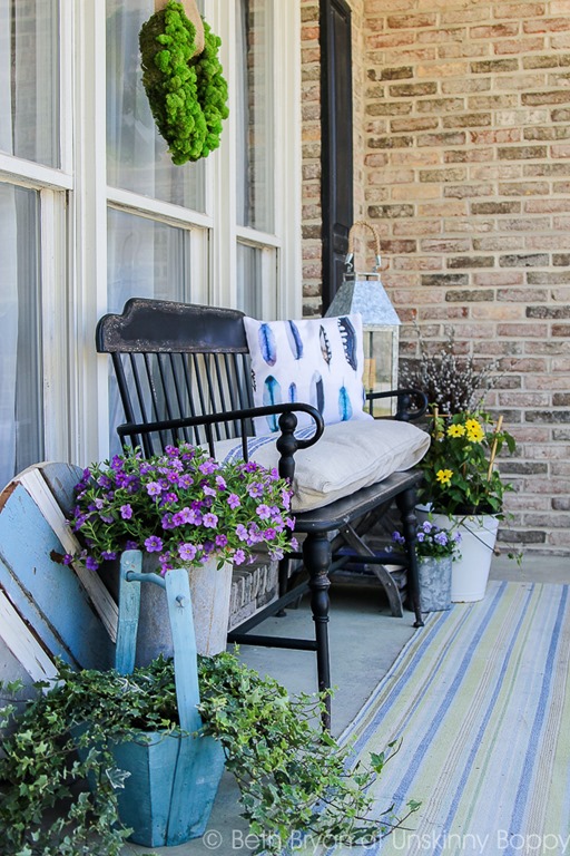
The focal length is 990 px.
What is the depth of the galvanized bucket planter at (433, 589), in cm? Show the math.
Endpoints: (434, 558), (435, 612)
Physical size ~ 19.1 cm
Size in the image = sqrt((435 - 434)**2 + (612 - 558)**2) = 54 px
Distance = focal length * physical size / size in the image = 990 * 19.1 / 54 = 350.2 cm
